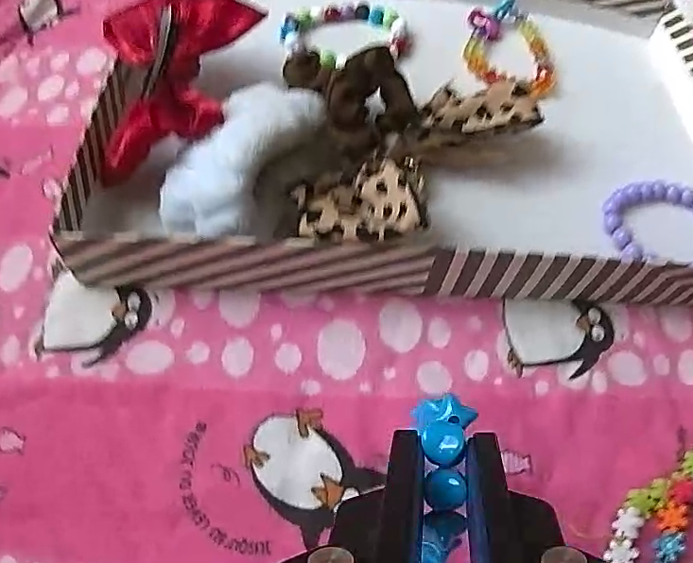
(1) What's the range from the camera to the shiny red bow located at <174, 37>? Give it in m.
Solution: 0.240m or so.
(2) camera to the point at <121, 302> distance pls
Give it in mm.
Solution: About 228mm.
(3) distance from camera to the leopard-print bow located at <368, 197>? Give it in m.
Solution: It's about 0.218m away.
